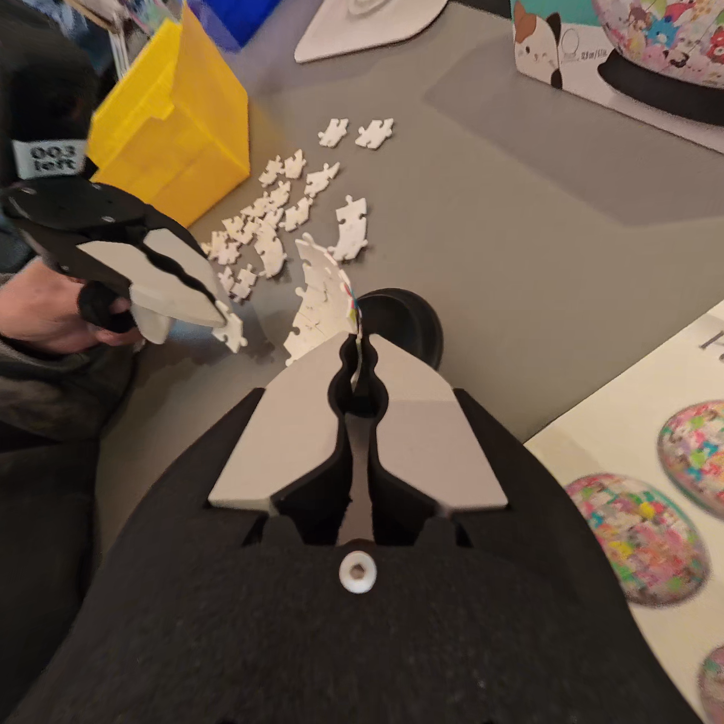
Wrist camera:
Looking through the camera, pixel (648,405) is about 0.129 m away.
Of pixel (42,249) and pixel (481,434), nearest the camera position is pixel (481,434).
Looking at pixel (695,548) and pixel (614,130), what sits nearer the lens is pixel (695,548).
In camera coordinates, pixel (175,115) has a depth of 0.297 m.
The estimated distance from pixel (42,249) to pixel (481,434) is 0.253 m.
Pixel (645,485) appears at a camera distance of 0.122 m.
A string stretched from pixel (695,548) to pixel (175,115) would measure 0.471 m.
